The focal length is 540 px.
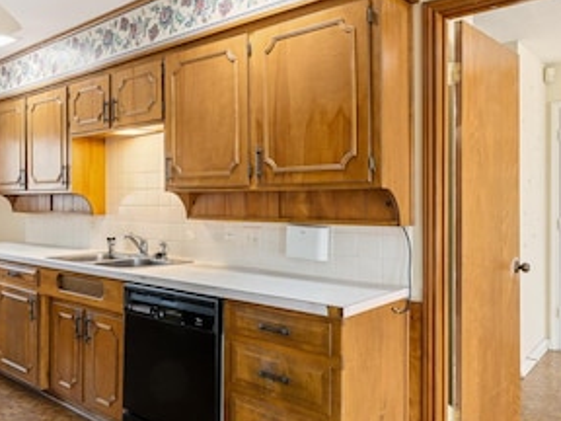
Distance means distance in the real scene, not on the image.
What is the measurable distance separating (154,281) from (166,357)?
369 millimetres

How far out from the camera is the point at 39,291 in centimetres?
325

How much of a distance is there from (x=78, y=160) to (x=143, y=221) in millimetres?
678

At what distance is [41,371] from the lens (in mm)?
3233

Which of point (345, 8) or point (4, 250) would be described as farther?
point (4, 250)

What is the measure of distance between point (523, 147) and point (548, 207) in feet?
2.66

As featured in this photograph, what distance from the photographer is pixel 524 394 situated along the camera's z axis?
4.06 meters

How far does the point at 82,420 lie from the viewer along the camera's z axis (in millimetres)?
3079

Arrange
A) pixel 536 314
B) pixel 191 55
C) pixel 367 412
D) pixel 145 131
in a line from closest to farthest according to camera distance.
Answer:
pixel 367 412 < pixel 191 55 < pixel 145 131 < pixel 536 314

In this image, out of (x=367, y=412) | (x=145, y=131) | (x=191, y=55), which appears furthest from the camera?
(x=145, y=131)

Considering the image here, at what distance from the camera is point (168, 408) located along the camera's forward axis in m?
2.57

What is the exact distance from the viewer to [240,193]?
311 centimetres

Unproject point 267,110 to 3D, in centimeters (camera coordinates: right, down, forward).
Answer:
(-8, -48, 264)

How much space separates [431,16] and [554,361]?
11.2 ft

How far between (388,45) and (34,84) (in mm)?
2845

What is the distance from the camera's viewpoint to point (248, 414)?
232 cm

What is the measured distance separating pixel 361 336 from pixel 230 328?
54 cm

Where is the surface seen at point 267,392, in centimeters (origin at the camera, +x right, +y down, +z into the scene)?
(-7, 74, 226)

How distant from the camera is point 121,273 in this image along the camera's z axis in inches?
109

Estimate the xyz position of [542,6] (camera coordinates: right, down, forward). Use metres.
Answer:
(1.46, -1.19, 3.55)

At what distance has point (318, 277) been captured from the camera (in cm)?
285

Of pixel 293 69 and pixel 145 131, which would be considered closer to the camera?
pixel 293 69

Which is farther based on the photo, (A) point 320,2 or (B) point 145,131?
(B) point 145,131
